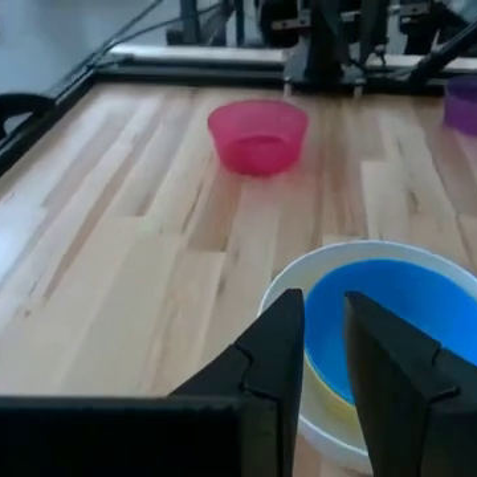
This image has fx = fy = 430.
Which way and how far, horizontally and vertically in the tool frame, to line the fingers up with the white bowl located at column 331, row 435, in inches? right 0.5; down 4.7
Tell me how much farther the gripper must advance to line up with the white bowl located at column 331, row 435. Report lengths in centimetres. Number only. 8.2
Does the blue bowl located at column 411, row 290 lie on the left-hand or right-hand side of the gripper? right
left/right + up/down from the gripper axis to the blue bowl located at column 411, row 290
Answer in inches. right 3.2; down 3.4
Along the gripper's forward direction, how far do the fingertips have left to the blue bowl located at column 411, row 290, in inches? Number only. 7.5
